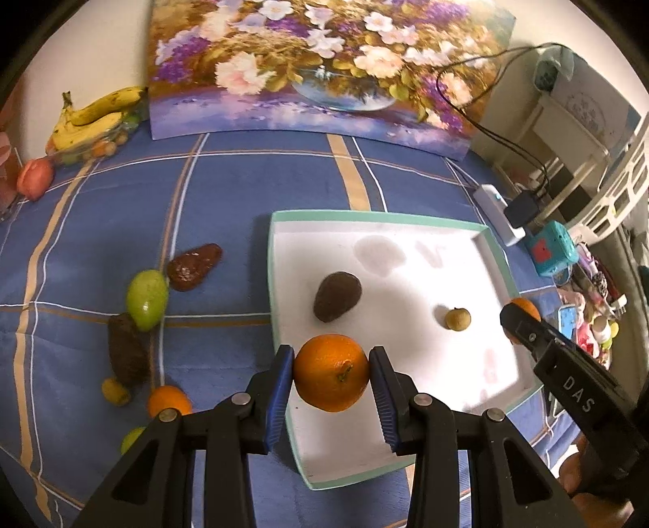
Between the spot at pixel (341, 145) and the tray @ (493, 254), what's closest to the camera? Answer in a sentence. Measured from the camera, the closer of the spot at pixel (341, 145) and the tray @ (493, 254) is the tray @ (493, 254).
Between the spot at pixel (431, 202) and the spot at pixel (140, 379), what's closest to the camera? Answer in a sentence. Measured from the camera, the closer of the spot at pixel (431, 202) and the spot at pixel (140, 379) is the spot at pixel (140, 379).
Between the spot at pixel (342, 97) and the spot at pixel (199, 327), what's closest to the camera? Answer in a sentence. Measured from the camera, the closer of the spot at pixel (342, 97) and the spot at pixel (199, 327) is the spot at pixel (199, 327).
Between the spot at pixel (140, 295) and the spot at pixel (513, 340), what's closest to the camera? Answer in a sentence. Measured from the camera, the closer of the spot at pixel (140, 295) and the spot at pixel (513, 340) is the spot at pixel (513, 340).
Any idea how far the spot at pixel (341, 145) is from the spot at pixel (199, 327)? Answer in a sentence. The estimated distance from the spot at pixel (199, 327) to the spot at pixel (341, 145) is 322 mm.
